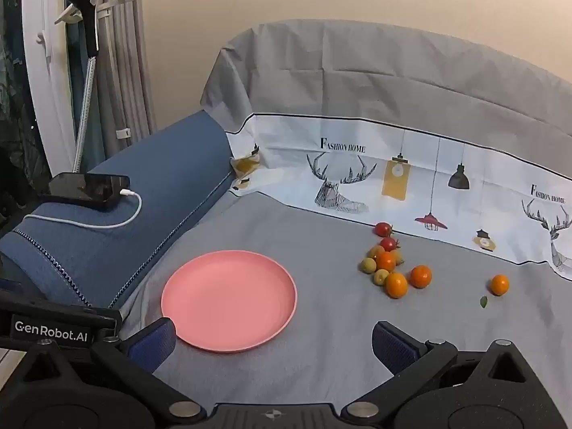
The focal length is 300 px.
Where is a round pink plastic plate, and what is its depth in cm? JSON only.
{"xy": [228, 301], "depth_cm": 44.7}
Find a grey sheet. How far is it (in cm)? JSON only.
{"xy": [338, 364], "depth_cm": 37.2}
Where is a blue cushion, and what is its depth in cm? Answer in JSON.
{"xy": [148, 222], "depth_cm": 46.0}
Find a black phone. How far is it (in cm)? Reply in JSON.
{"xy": [85, 187], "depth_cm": 39.7}
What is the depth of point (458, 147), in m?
0.625
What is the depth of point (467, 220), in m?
0.621
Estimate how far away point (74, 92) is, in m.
0.743
